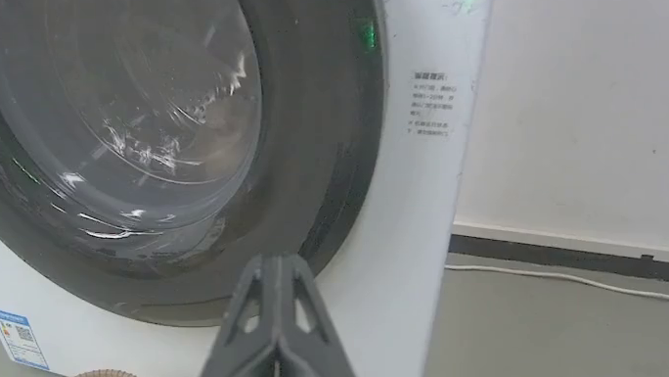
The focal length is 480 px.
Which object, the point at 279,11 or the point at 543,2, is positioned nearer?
the point at 279,11

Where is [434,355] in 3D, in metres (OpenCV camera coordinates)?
(0.160, 0.268, 0.767)

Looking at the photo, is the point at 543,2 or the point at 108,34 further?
the point at 543,2

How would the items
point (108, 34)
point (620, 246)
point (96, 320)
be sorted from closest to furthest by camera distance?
point (108, 34), point (96, 320), point (620, 246)

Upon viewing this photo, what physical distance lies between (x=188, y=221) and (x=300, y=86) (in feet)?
0.67

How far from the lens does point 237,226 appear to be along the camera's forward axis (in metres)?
0.39

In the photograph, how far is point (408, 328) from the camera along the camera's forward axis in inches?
18.03

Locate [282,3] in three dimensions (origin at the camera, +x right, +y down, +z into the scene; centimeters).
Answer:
(-3.4, -11.8, 31.9)

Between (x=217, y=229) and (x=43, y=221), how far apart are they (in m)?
0.21

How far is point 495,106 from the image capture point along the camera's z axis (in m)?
0.89

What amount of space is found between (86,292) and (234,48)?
299 millimetres

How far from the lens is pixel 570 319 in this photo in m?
0.86

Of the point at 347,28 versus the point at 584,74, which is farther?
the point at 584,74

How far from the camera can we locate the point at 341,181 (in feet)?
1.13

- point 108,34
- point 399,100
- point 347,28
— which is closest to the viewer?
point 347,28

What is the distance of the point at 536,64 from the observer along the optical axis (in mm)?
850

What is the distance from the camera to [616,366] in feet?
2.50

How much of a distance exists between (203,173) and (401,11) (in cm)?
24.4

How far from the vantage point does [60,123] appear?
503 millimetres

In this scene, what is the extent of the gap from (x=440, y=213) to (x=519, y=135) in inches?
22.30

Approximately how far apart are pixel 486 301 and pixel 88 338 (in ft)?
2.22

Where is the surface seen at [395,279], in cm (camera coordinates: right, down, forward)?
(5.4, 8.3, 43.6)

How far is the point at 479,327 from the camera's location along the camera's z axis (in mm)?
832
